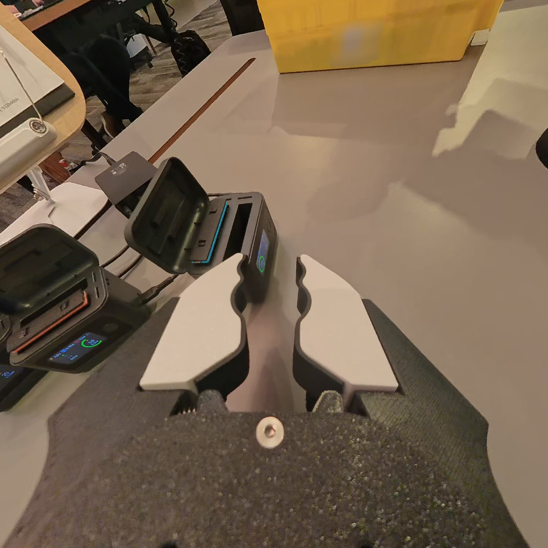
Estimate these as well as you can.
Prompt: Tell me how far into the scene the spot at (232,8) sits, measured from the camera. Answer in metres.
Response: 0.842 m

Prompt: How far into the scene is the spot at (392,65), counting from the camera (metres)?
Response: 0.317 m

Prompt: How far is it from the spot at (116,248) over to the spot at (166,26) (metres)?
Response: 2.326 m

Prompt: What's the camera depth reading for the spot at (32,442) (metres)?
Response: 0.175 m

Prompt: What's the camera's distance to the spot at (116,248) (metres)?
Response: 0.270 m

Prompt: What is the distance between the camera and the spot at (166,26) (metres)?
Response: 1.664 m

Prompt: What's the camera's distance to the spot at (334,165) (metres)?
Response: 0.246 m

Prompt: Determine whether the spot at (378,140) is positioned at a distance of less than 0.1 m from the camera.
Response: no

